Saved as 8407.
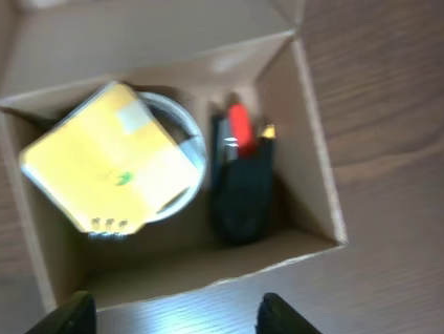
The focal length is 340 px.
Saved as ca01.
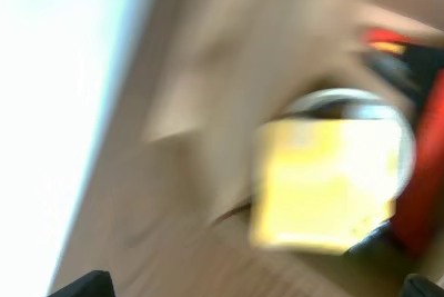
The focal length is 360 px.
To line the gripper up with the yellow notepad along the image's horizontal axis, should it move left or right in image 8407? left
